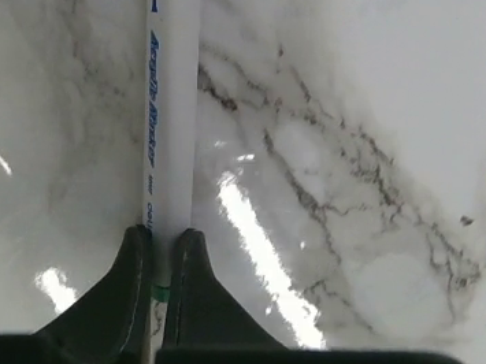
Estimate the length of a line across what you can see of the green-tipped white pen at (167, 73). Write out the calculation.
True span ≈ 1.2 cm
Opposite edges: (146, 73), (195, 74)
Span in the image = sqrt((195 - 146)^2 + (74 - 73)^2) = 49 px
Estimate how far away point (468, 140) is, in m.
0.146
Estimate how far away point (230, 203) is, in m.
0.146
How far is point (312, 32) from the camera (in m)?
0.133
